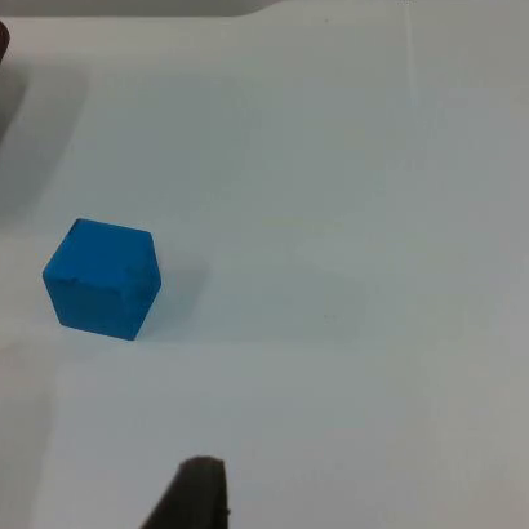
the blue cube - width ... 7.4 cm.
